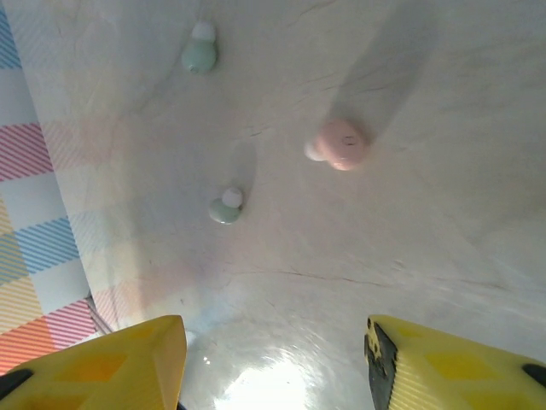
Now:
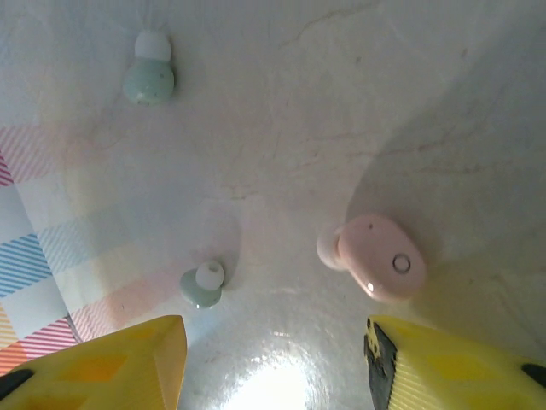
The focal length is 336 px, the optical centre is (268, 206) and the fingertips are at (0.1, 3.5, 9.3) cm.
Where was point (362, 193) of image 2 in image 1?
[332, 111]
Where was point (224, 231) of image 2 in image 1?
[244, 162]
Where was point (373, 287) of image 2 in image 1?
[340, 162]
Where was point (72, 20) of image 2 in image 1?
[138, 20]
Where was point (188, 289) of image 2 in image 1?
[216, 211]
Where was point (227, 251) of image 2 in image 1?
[245, 180]
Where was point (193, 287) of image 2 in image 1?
[220, 207]
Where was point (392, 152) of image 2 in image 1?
[348, 82]
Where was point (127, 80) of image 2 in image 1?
[184, 56]
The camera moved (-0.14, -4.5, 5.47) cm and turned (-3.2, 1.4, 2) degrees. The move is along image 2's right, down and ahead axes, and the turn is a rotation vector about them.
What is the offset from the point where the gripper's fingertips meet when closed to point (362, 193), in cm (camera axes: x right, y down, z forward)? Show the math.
In image 1: (332, 111)
Lens distortion: small
With the camera's turn undone = (332, 111) rotated by (3.2, -1.4, -2) degrees = (321, 89)
Parallax in y = 89 - 193 = -104 px
Pixels from centre = 89 - 206 = -117 px
Depth = (focal length · move down - pixels from centre · move ahead) / parallax = (336 · (-4.5) - (-117) · 5.47) / (-104) = (-1512 - (-639.99)) / (-104) = -872.01 / (-104) = 8.4 cm
Right of the camera = (x - centre x) · depth / focal length = (362 - 268) · 8.4 / 336 = 2.4 cm
Down from the camera = (y - centre y) · depth / focal length = (193 - 206) · 8.4 / 336 = -0.3 cm
From the fingertips = (right, down, depth) - fingertips = (2.4, -0.3, 8.4) - (0.1, 3.5, 9.3) = (2.3, -3.8, -0.9) cm
Between the fingers? no
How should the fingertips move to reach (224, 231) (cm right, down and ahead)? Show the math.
In image 1: (244, 162)
Lens distortion: small
With the camera's turn undone = (244, 162) rotated by (3.2, -1.4, -2) degrees = (234, 144)
Parallax in y = 144 - 231 = -87 px
Pixels from centre = 144 - 206 = -62 px
Depth = (focal length · move down - pixels from centre · move ahead) / parallax = (336 · (-4.5) - (-62) · 5.47) / (-87) = (-1512 - (-339.14)) / (-87) = -1172.86 / (-87) = 13.5 cm
Right of the camera = (x - centre x) · depth / focal length = (224 - 268) · 13.5 / 336 = -1.8 cm
Down from the camera = (y - centre y) · depth / focal length = (231 - 206) · 13.5 / 336 = 1.0 cm
From the fingertips = (right, down, depth) - fingertips = (-1.8, 1.0, 13.5) - (0.1, 3.5, 9.3) = (-1.9, -2.5, 4.2) cm
Between the fingers? no
